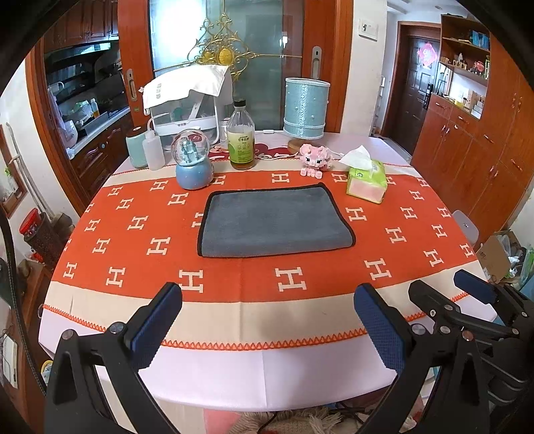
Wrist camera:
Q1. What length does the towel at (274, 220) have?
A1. It's about 29.4 cm long.

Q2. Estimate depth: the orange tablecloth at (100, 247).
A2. It's roughly 37.3 cm from the lens.

